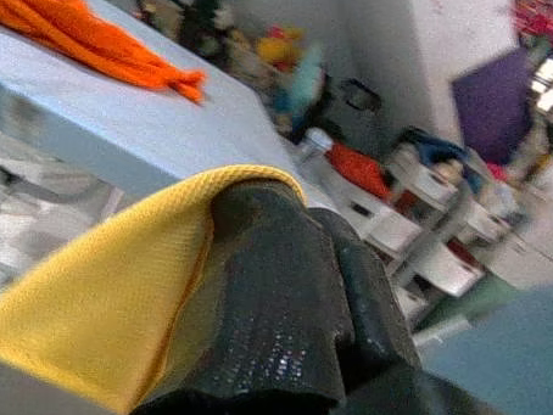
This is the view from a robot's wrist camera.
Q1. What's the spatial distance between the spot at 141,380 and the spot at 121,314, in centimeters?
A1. 1.4 centimeters

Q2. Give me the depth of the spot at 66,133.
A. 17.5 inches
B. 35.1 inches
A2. A

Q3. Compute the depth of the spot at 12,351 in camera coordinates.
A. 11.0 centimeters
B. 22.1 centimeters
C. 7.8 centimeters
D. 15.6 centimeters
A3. C

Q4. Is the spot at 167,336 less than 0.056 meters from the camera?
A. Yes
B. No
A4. B

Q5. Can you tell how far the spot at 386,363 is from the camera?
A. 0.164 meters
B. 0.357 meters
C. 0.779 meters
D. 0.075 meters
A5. D

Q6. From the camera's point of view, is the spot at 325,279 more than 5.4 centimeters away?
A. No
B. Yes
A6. B

